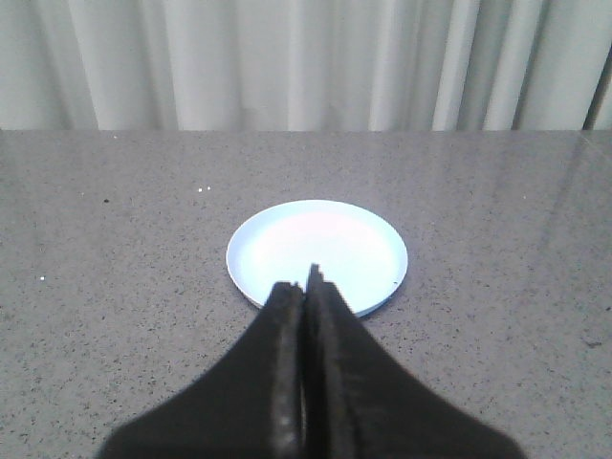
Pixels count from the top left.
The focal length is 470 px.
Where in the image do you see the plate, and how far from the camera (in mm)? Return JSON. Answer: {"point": [316, 252], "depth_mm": 510}
